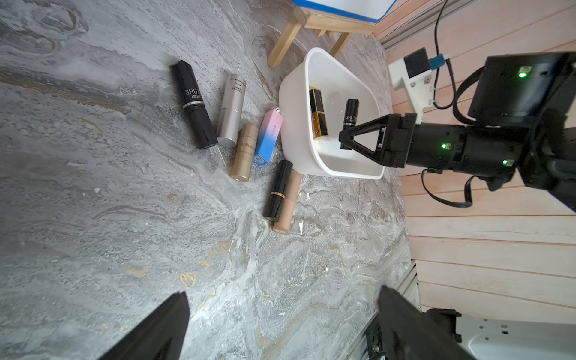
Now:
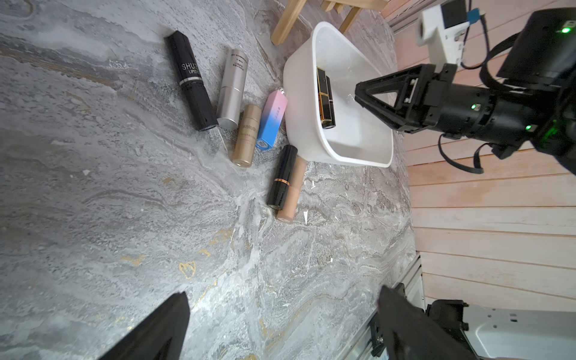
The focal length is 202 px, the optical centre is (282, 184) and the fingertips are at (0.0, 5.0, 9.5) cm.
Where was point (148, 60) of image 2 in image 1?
[154, 86]
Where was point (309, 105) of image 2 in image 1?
[303, 123]
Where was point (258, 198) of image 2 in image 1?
[255, 210]
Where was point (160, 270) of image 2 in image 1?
[162, 280]
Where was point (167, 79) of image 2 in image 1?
[171, 102]
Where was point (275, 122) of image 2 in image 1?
[271, 139]
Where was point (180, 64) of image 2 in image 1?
[184, 89]
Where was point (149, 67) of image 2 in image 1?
[155, 93]
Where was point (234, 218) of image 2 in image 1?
[232, 230]
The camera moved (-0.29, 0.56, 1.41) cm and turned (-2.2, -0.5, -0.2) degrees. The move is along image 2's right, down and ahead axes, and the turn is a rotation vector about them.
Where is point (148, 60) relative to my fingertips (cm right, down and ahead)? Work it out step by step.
In image 1: (154, 86)
Lens distortion: small
Without the rotation = (154, 86) rotated by (2.2, 0.5, 0.2) degrees = (154, 76)
Shift in y = 76 - 60 = 16 px
Pixels from centre = 76 - 184 = -108 px
Depth = (focal length * move down - pixels from centre * move ahead) / shift = (202 * 0.56 - (-108) * 1.41) / 16 = (113.12 - (-152.28)) / 16 = 265.4 / 16 = 16.6 cm
Right of the camera ~ -11.1 cm
Down from the camera ~ -9.5 cm
Offset = (right, down, depth) - fingertips = (-11.1, -9.5, 16.6) - (0.0, 5.0, 9.5) = (-11.1, -14.5, 7.1) cm
Would closing now pinch that exact spot? no
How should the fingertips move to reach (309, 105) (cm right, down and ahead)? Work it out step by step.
In image 1: (303, 123)
Lens distortion: small
Without the rotation = (303, 123) rotated by (2.2, 0.5, 0.2) degrees = (305, 114)
Shift in y = 114 - 105 = 9 px, too small to triangulate
Depth by eye ~ 22.7 cm
Right of the camera ~ 3.0 cm
Down from the camera ~ -8.3 cm
Offset = (right, down, depth) - fingertips = (3.0, -8.3, 22.7) - (0.0, 5.0, 9.5) = (3.0, -13.3, 13.2) cm
Would closing now pinch that exact spot? no
